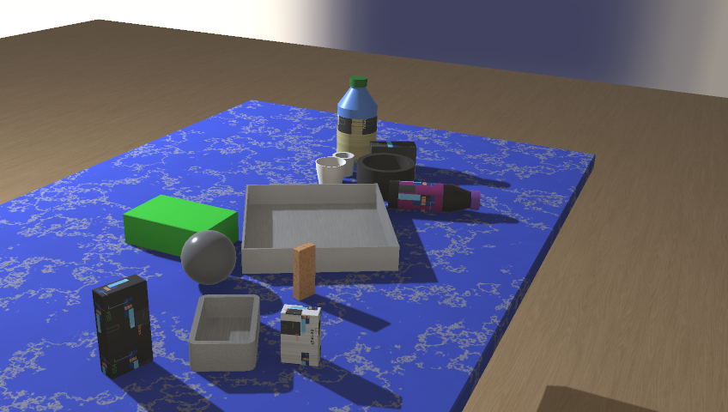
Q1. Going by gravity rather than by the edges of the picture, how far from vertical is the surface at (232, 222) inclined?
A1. 0 deg

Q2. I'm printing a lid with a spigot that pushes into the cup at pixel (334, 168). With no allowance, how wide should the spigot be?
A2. 48 mm

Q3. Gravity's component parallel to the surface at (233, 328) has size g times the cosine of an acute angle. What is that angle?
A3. 90 deg

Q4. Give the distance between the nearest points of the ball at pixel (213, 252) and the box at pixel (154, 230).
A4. 18 mm

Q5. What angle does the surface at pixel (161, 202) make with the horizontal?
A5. 0 deg

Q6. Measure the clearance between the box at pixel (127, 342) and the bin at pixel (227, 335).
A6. 39 mm

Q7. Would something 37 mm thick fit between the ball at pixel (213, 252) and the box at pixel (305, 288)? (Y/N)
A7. Y

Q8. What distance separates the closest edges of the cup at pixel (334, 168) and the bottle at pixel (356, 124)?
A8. 46 mm

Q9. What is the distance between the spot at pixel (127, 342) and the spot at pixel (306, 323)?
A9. 177 mm

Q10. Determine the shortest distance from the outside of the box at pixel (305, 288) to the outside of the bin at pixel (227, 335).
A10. 64 mm

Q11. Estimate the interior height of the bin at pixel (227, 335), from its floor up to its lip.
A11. 27 mm

